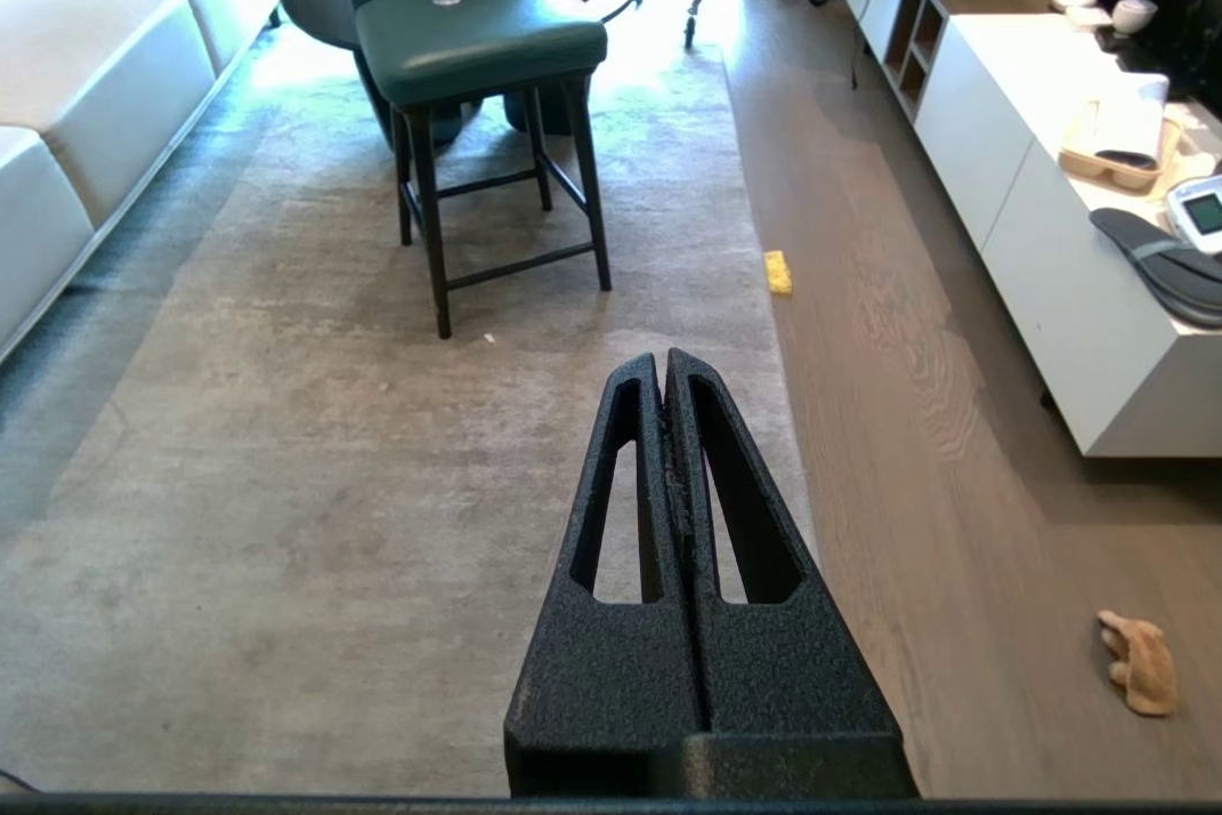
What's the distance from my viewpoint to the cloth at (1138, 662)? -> approximately 42.3 inches
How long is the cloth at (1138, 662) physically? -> approximately 5.5 inches
